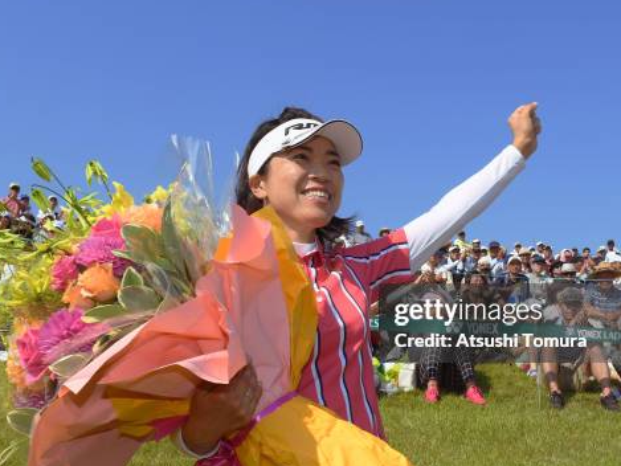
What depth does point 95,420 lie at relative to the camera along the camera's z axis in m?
1.60

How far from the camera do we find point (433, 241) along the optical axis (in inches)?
96.7

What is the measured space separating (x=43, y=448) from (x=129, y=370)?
36cm

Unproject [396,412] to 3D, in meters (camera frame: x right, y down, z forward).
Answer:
(1.08, 2.24, 8.16)

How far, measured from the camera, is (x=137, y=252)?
169 cm

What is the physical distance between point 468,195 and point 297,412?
112cm

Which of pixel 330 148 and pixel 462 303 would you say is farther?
pixel 462 303

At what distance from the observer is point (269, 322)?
68.1 inches

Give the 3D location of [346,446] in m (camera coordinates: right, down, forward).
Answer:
(0.09, 0.54, 1.66)

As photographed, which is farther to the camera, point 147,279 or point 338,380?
point 338,380

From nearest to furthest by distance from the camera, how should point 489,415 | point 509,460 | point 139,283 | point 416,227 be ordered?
point 139,283
point 416,227
point 509,460
point 489,415

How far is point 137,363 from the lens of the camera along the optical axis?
4.97 feet

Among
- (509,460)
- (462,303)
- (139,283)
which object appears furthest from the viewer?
(462,303)

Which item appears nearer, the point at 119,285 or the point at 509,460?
the point at 119,285

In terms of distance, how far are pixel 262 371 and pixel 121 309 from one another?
1.32 feet

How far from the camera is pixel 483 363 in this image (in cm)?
1032

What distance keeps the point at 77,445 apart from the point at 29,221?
82 cm

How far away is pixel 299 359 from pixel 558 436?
6.45 meters

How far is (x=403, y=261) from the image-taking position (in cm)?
243

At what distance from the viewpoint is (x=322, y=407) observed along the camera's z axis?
1.80m

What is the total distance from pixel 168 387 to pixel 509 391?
8999 mm

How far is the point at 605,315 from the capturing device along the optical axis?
9.95 metres

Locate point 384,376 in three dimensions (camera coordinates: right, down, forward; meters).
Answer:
(1.09, 2.11, 9.60)
